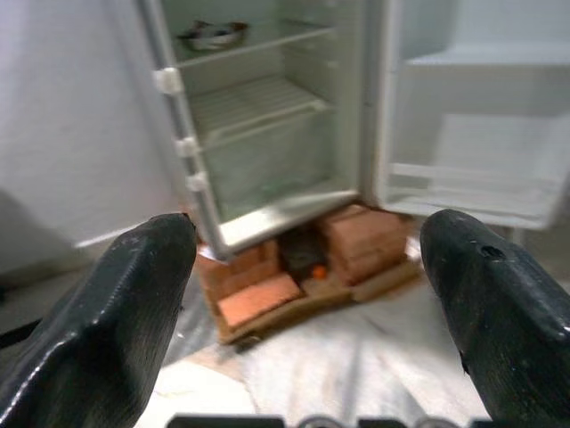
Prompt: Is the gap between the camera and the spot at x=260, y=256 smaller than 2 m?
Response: Yes.

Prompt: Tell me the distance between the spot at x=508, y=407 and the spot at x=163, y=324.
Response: It comes to 0.071 m.

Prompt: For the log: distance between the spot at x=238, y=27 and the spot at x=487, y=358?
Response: Approximately 0.832 m.

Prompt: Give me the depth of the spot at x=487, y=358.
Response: The spot at x=487, y=358 sits about 0.071 m away.

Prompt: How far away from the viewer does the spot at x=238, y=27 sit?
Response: Somewhere near 0.768 m.

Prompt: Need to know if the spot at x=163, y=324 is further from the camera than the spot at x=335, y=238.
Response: No.

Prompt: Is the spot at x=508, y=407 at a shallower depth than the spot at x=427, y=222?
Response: Yes.

